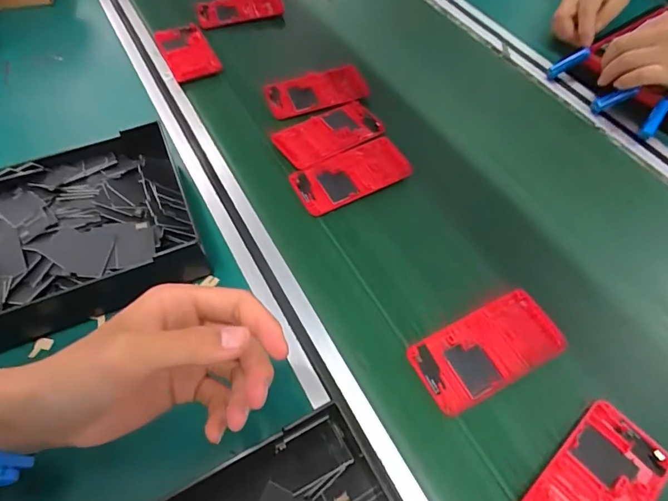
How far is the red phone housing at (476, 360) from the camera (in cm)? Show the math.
Opposite edges: (424, 386), (547, 315)
Real size ≈ 11.7 cm
Size in pixels = sqrt((547 - 424)^2 + (386 - 315)^2) = 142 px
Focal length ≈ 440 px
Distance from the camera = focal length * real size / size in pixels = 440 * 11.7 / 142 = 36.3 cm
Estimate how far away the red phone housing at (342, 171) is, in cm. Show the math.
Opposite edges: (298, 198), (402, 153)
Real size ≈ 12.0 cm
Size in pixels = sqrt((402 - 298)^2 + (198 - 153)^2) = 113 px
Distance from the camera = focal length * real size / size in pixels = 440 * 12.0 / 113 = 46.7 cm
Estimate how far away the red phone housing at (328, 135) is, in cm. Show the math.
Opposite edges: (282, 153), (372, 113)
Real size ≈ 11.3 cm
Size in pixels = sqrt((372 - 282)^2 + (153 - 113)^2) = 98 px
Distance from the camera = focal length * real size / size in pixels = 440 * 11.3 / 98 = 50.7 cm
